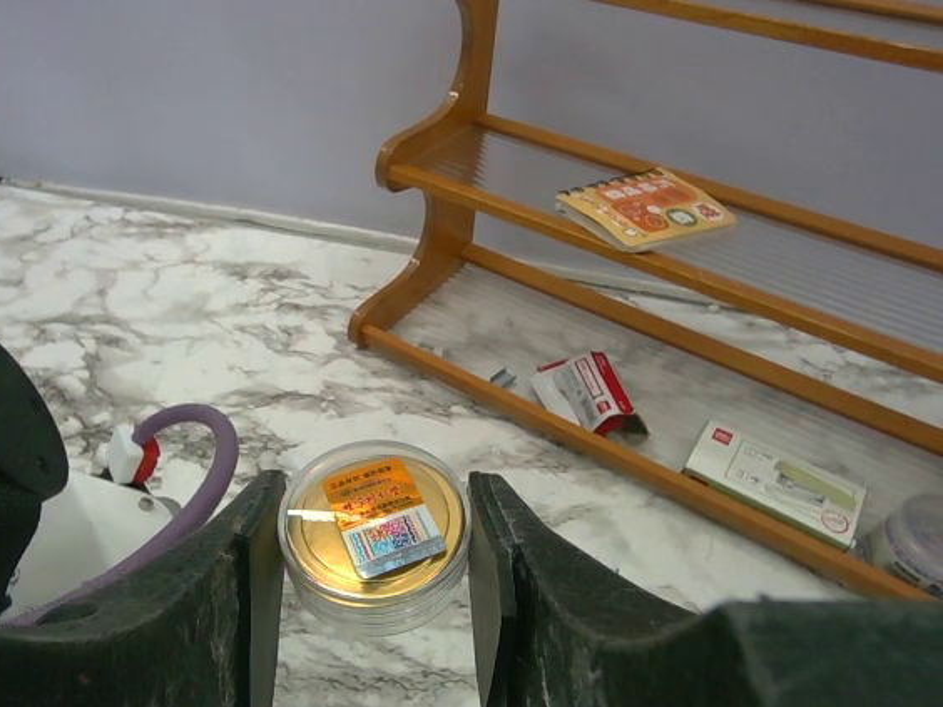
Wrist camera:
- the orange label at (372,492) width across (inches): 0.7
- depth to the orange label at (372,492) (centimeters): 13.9
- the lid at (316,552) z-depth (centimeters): 12.9
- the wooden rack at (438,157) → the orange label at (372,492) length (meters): 0.454
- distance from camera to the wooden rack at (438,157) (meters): 0.535
